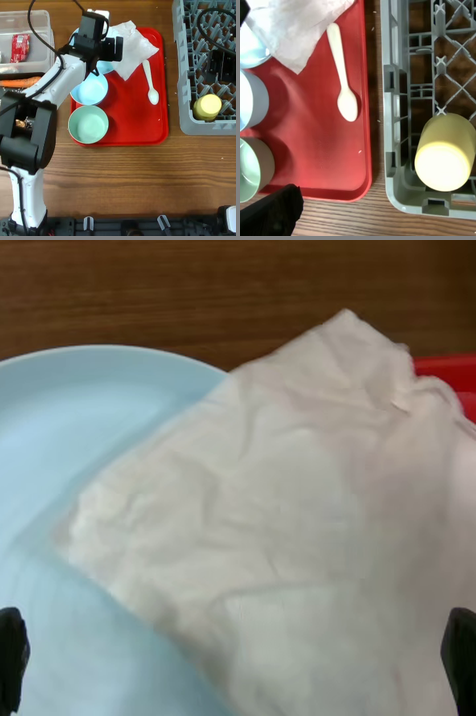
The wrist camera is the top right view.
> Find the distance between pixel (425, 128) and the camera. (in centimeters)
24.4 centimeters.
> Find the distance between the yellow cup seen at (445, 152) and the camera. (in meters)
0.200 meters.
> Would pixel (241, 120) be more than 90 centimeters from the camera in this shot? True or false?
False.
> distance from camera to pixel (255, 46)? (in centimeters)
40.8 centimeters.
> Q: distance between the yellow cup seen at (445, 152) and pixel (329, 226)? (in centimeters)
28.4 centimeters.
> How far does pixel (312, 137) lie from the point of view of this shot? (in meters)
0.389 meters.
